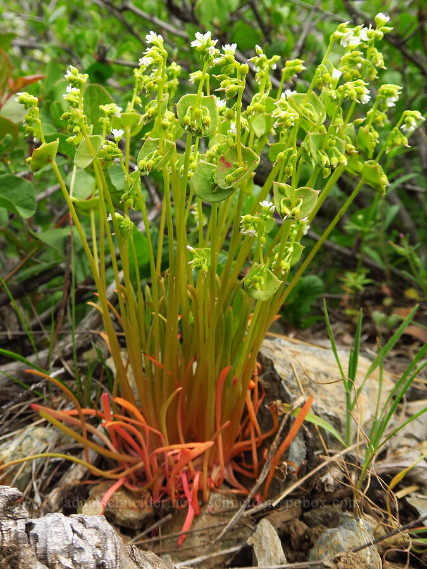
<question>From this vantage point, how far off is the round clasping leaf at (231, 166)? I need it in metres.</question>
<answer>Around 0.188 m.</answer>
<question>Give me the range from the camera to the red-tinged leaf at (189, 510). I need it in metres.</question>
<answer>Estimated at 0.220 m.</answer>
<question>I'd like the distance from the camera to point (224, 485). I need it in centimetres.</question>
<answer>Its depth is about 24.2 cm.</answer>
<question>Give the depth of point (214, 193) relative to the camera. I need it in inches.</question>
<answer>That's 7.5 in.</answer>
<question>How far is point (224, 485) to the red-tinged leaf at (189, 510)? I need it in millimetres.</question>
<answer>approx 25 mm</answer>
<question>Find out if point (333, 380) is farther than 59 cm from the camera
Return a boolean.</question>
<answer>False</answer>
